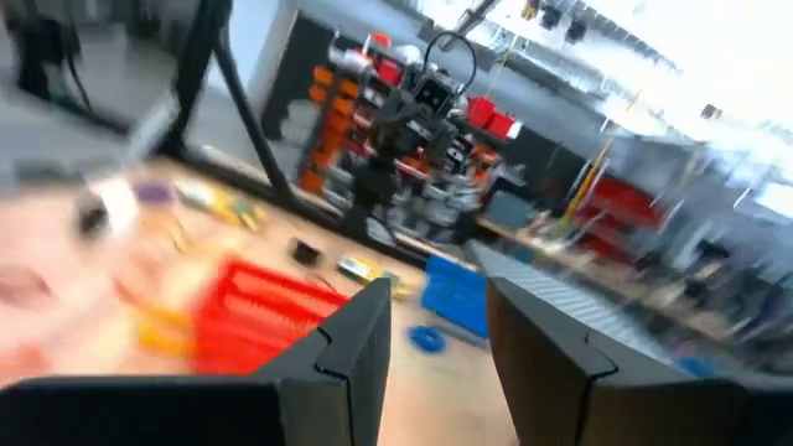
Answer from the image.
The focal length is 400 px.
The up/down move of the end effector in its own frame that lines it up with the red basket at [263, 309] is 0.17 m down.
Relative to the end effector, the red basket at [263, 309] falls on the left.
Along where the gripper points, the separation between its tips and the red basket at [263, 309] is 0.25 m.
